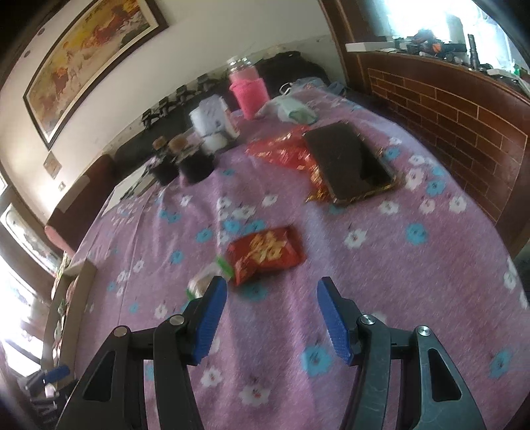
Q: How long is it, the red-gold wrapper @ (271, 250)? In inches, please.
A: about 2.6 in
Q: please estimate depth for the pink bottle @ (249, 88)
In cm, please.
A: about 40.7 cm
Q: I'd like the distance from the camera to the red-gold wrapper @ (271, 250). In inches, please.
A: about 7.0 in
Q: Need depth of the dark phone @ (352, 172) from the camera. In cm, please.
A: about 21.0 cm
